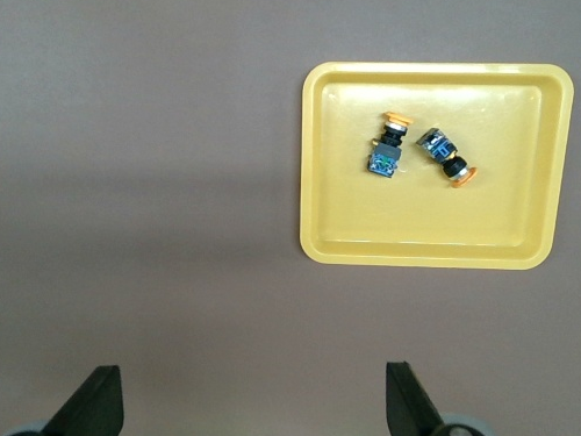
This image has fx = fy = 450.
> For my lab report, what is the width of the yellow tray (mm)? Number only.
331
